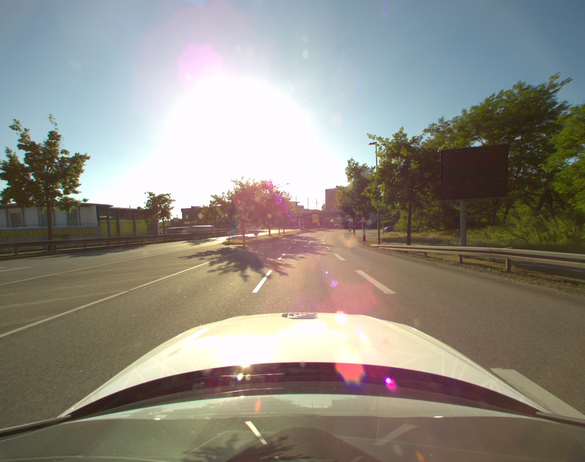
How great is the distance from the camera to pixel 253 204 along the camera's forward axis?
23826 millimetres

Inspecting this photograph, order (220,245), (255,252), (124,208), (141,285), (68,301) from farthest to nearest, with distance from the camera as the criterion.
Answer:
(124,208) → (220,245) → (255,252) → (141,285) → (68,301)

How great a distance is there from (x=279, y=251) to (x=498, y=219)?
2696 cm

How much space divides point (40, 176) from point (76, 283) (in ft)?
40.0

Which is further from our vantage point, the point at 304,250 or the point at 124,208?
the point at 124,208

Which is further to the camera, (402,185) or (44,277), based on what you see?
(402,185)

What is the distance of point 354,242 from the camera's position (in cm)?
2349

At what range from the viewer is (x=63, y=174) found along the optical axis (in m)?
14.2

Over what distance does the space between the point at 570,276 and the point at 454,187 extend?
14.9 ft

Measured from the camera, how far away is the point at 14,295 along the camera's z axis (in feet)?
17.2

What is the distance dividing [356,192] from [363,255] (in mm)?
11836

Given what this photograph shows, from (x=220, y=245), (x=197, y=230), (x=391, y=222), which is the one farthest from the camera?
(x=391, y=222)

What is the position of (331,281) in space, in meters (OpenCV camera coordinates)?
(1.05, 1.53, 6.51)

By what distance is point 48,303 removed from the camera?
4.61 metres

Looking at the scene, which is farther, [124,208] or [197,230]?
[124,208]

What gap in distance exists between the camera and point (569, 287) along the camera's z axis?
16.0ft

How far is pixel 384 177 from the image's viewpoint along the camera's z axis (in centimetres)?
1241

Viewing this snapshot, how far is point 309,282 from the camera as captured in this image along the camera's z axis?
6.48 meters

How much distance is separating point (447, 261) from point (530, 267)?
2308 mm

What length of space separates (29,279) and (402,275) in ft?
39.1

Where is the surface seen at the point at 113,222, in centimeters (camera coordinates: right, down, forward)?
(-2995, -123, 3587)

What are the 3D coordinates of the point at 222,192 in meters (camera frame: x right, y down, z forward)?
(-8.47, -4.20, 25.08)

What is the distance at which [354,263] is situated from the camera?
32.8ft
